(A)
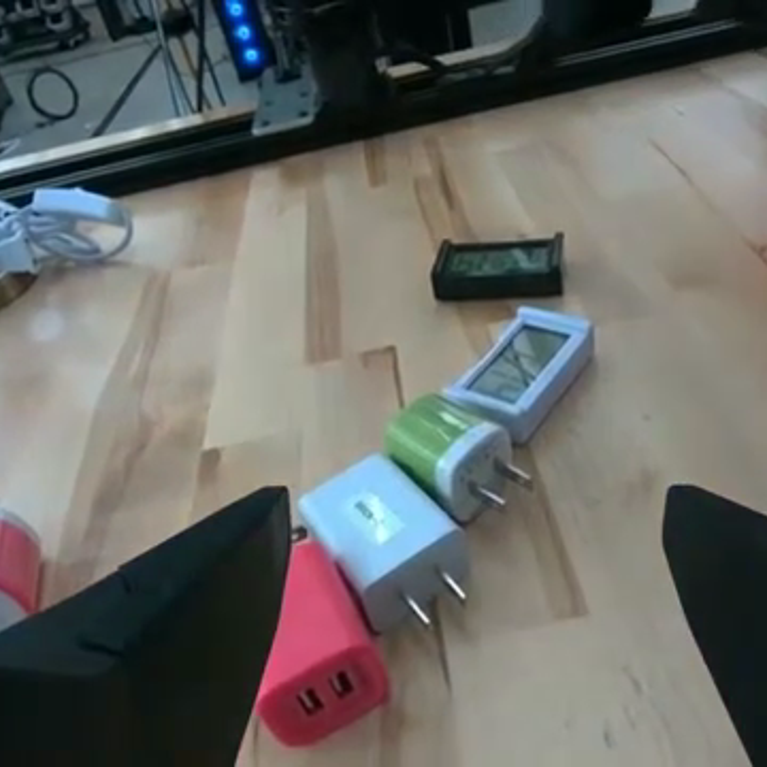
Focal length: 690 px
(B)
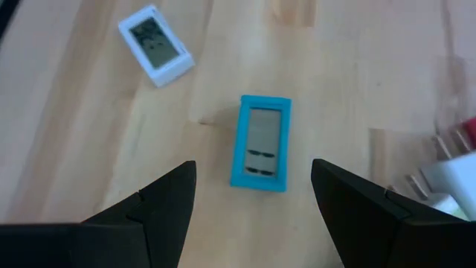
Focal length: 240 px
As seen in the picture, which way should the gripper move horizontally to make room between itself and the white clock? Right.
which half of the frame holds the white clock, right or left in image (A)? Right.
